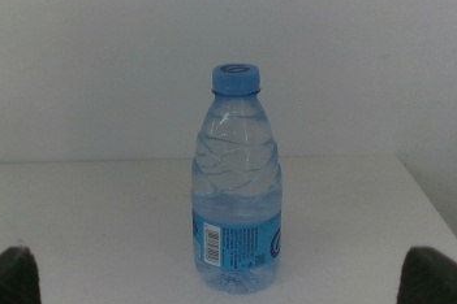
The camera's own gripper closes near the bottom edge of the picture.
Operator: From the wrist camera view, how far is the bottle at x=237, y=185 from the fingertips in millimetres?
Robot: 277 mm.
